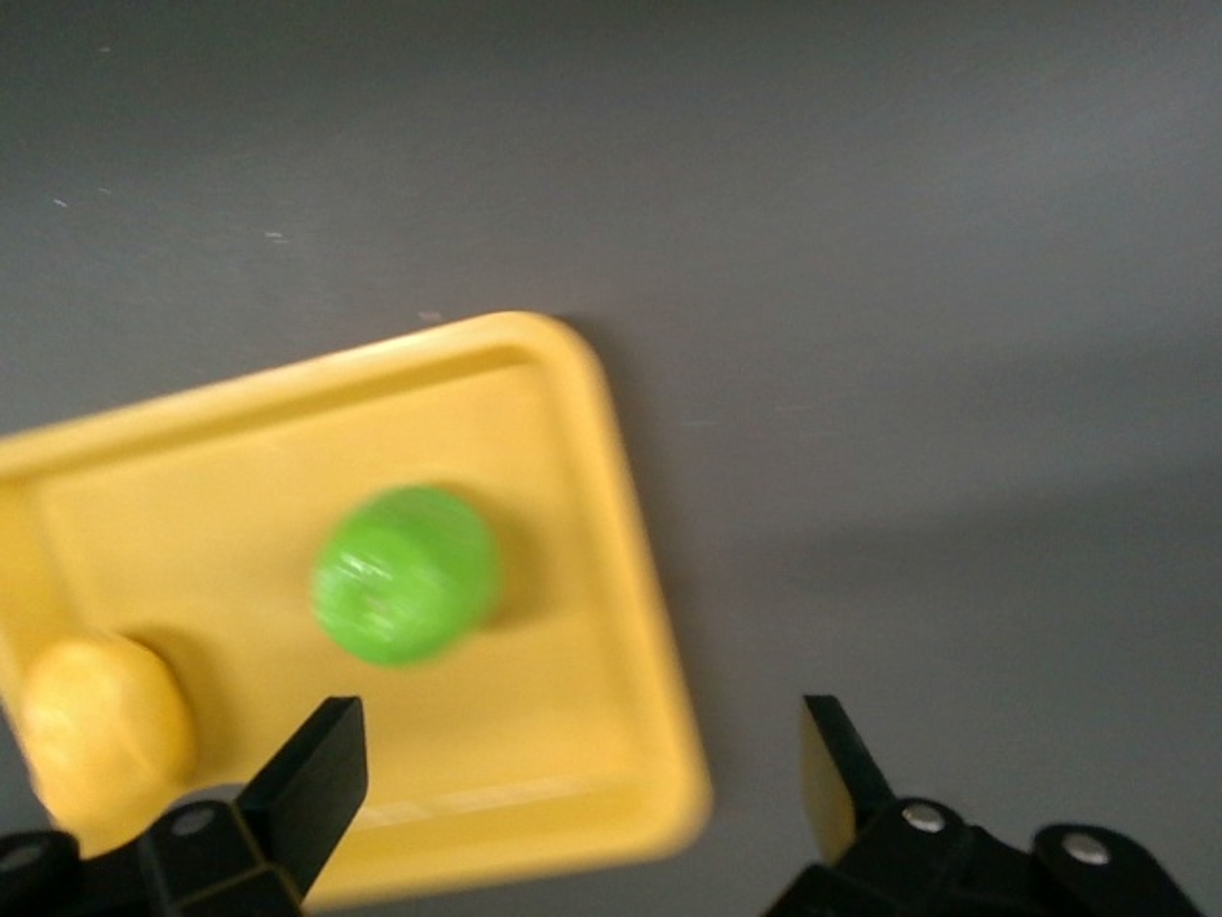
The distance between the lens and the apple is 27.8 cm.
From the image, the width of the apple is estimated at 7.9 cm.
